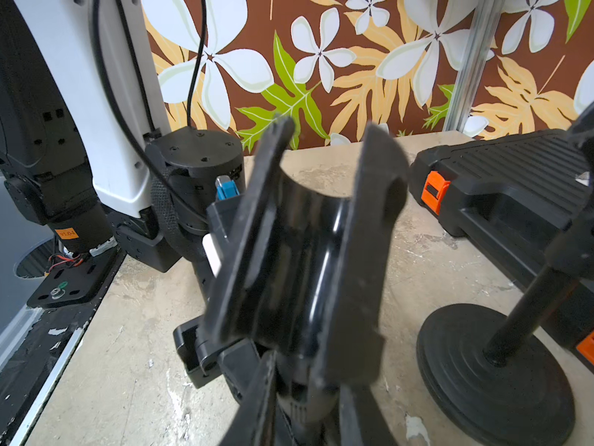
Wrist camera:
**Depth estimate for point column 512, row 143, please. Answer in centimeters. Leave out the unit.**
37.3

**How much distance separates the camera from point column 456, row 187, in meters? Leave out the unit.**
0.312

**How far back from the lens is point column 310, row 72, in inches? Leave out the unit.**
22.2

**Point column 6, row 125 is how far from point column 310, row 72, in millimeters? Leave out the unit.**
502

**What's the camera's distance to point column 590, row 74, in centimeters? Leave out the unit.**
38.7

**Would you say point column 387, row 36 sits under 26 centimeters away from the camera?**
no

